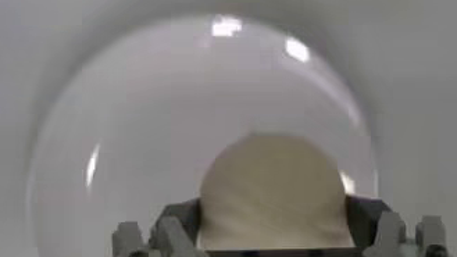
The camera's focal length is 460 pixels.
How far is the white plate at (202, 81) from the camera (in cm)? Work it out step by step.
Actual span ≈ 29.9 cm
Edges: (33, 231), (332, 72)
Span in the image = √((332 - 33)² + (231 - 72)²) = 339 px
Distance = focal length × actual span / span in the image = 460 × 29.9 / 339 = 40.6 cm
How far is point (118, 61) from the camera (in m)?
0.401
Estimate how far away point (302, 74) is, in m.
0.439
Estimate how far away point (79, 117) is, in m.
0.397
